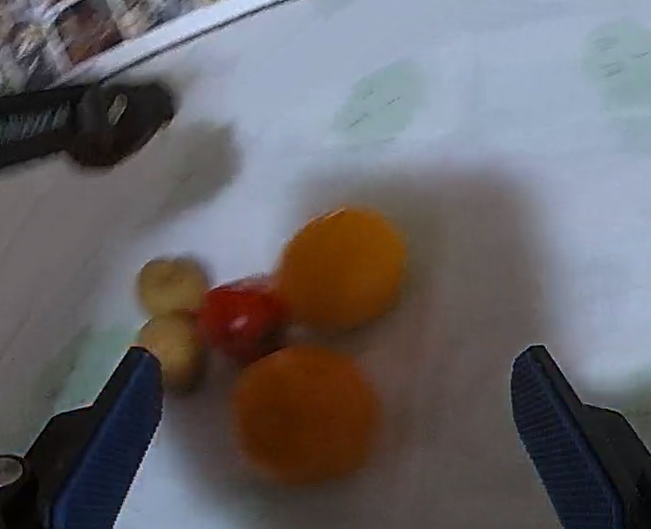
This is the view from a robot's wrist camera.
### The spot at pixel (169,222) vs the spot at pixel (338,219), which is nearer the lens?
the spot at pixel (338,219)

### How much distance lies between the spot at pixel (386,172) and the small red fruit at (243,318), point to point?
approx. 9.2 centimetres

### How far back from the lens is the small red fruit at (243,318)?
approx. 17.9 centimetres

### The spot at pixel (386,172) is it farther from camera than the spot at pixel (165,327)? Write 1 for yes and 0 for no.
1

### Which one is less deep in the scene, the spot at pixel (640,109) or the spot at pixel (174,175)?
the spot at pixel (640,109)

### Distance of the spot at pixel (101,257) from the lens?
approx. 26.4 centimetres

